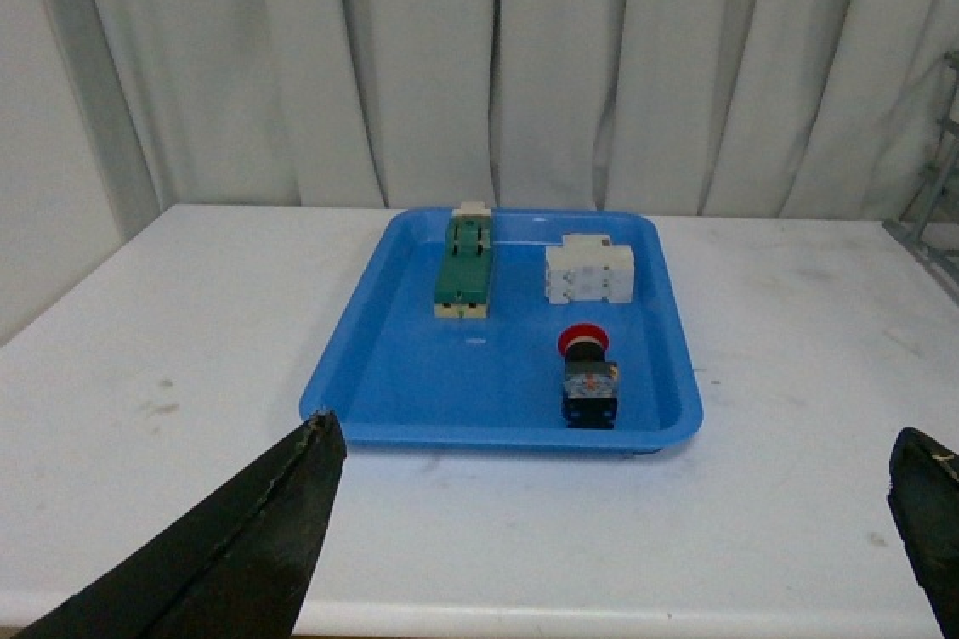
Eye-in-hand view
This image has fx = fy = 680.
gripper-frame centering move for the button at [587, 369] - 2.2 cm to the right; 21.7 cm down.
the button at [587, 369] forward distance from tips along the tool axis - 29.5 cm.
